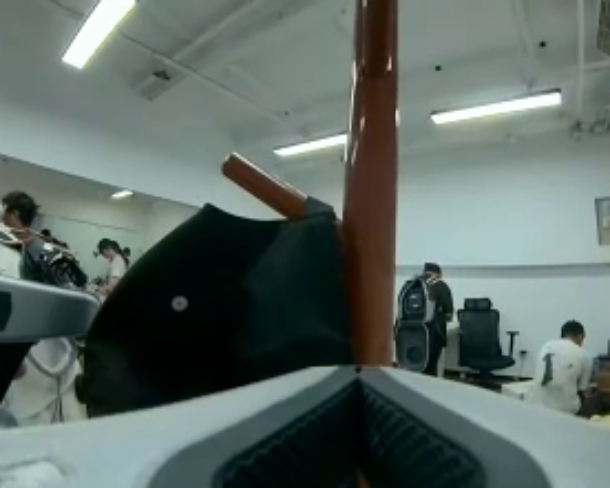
Query: Compared with pixel (487, 334), is the pole @ (376, 76) farther from the camera?
Options: No | Yes
Result: No
Query: Give me the range from the camera to pixel (67, 118).
Options: 3.47m | 6.62m
Result: 3.47m
Query: Could you check which is nearer to the camera, pixel (493, 65) or pixel (535, 389)?
Options: pixel (493, 65) | pixel (535, 389)
Result: pixel (535, 389)
Query: What depth would a depth sensor at the camera report for pixel (469, 115)?
Options: 2.73m | 4.45m
Result: 2.73m
Query: What depth would a depth sensor at the camera report for pixel (133, 27)?
Options: 2.87m | 1.51m | 0.41m | 0.79m
Result: 2.87m
Query: What's the z-distance of pixel (312, 16) from the camera?
Options: 2.56m | 5.38m
Result: 2.56m
